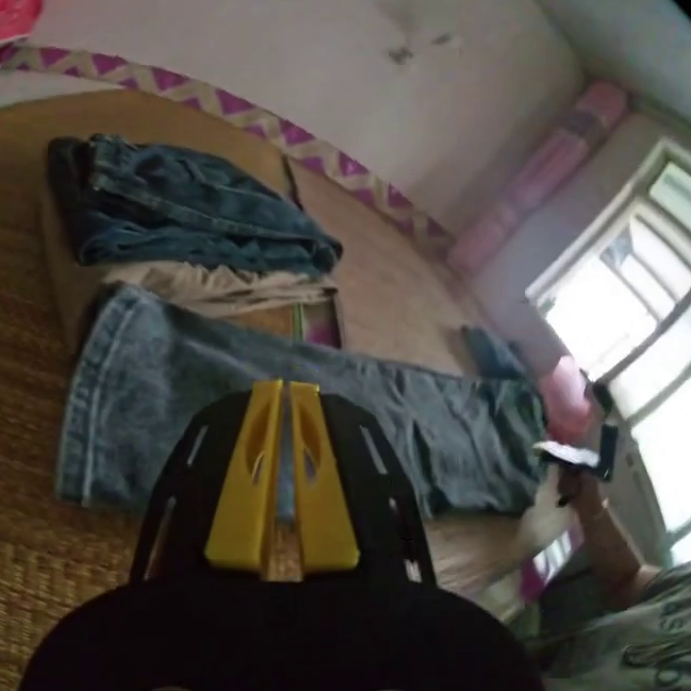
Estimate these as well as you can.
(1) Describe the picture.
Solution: A black gripper with yellow jaws points at denim clothes laid out on a tan mat, with a person's arm at the right near a bright window.
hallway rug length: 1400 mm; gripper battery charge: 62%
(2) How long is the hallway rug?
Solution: The hallway rug is 1400 mm long.
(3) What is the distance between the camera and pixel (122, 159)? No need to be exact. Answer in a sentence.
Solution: It's roughly 0.26 m from the lens.
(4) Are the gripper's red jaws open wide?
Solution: The jaws are yellow, not red, and they are close together.
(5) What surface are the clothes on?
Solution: They are on a broad, tan-brown surface that looks like a woven mat.
